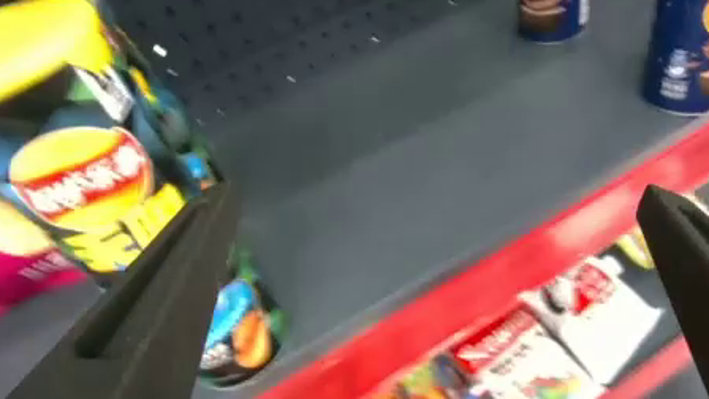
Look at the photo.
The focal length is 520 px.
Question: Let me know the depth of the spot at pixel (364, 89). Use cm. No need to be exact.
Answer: Roughly 49 cm.

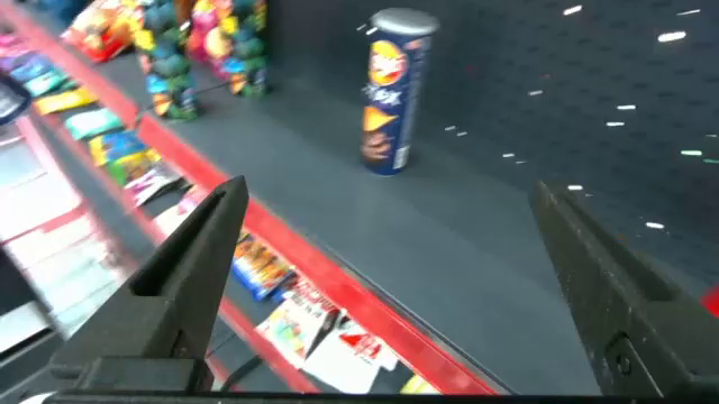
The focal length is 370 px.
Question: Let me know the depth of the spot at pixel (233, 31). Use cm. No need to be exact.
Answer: Roughly 58 cm.

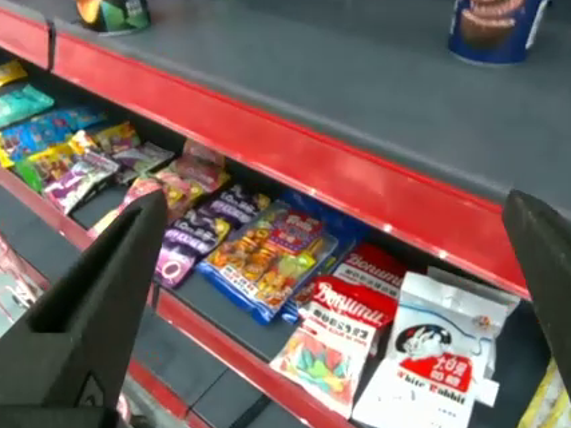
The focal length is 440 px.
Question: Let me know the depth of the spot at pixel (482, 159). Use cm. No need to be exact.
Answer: Roughly 26 cm.

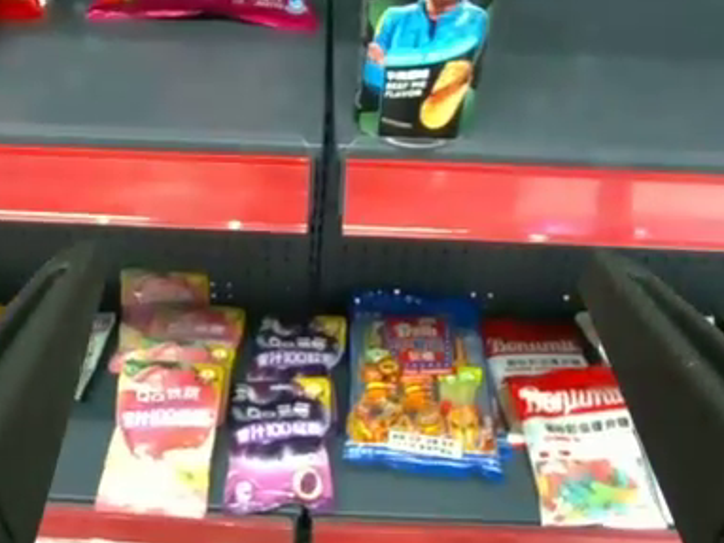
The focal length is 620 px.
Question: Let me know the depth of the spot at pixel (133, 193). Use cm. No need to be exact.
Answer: Roughly 31 cm.

